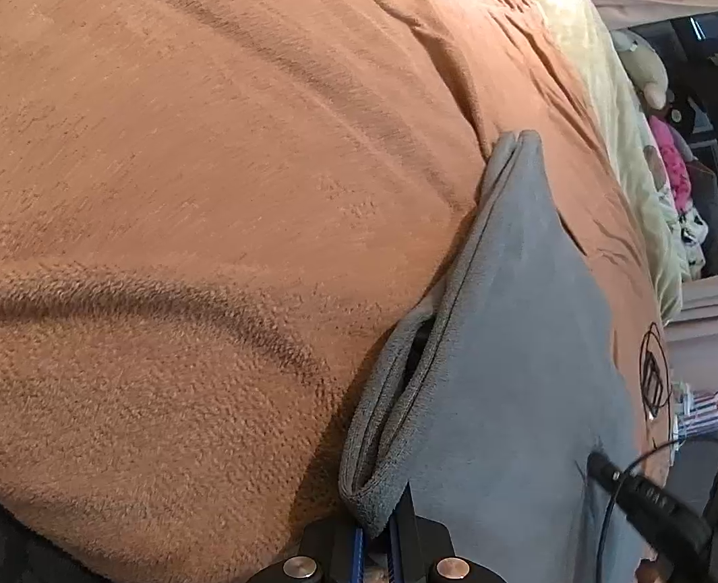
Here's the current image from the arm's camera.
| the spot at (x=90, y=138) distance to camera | 0.09 metres |
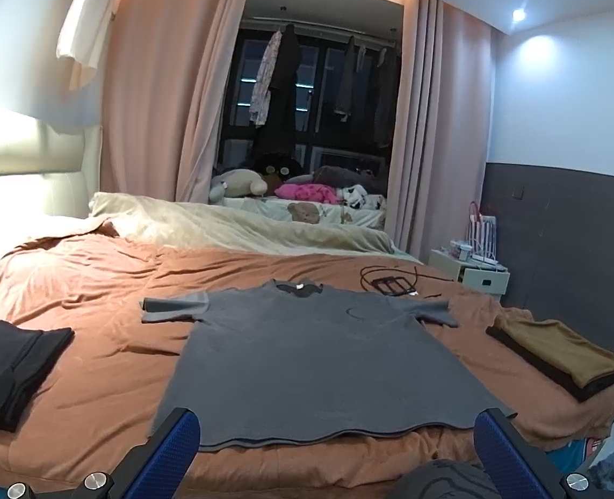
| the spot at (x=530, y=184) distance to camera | 1.68 metres |
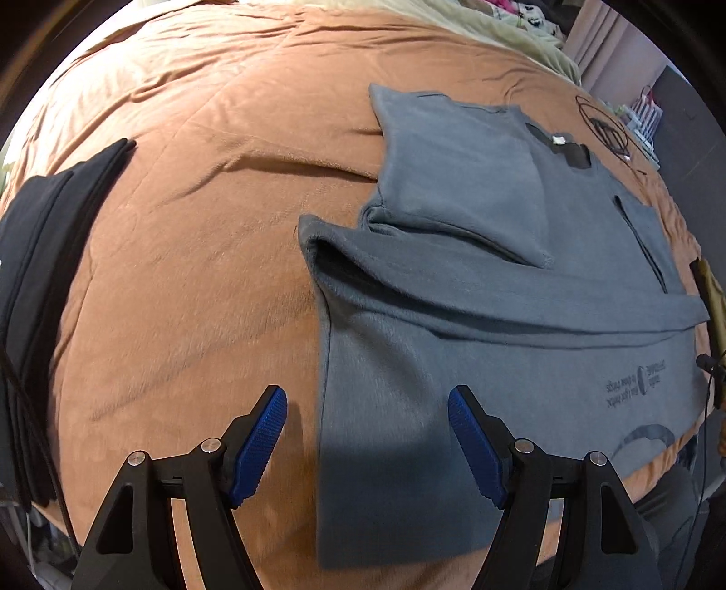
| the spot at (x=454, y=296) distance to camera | 0.14 metres |
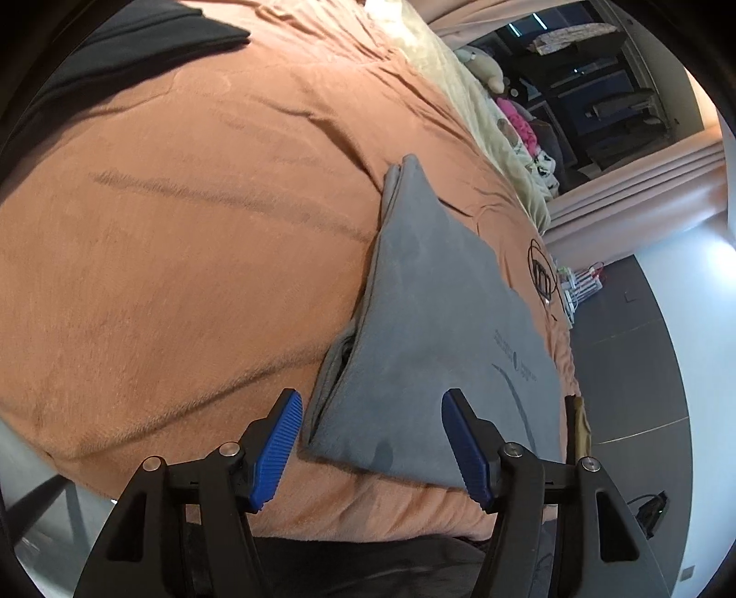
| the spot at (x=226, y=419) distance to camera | 0.11 metres |
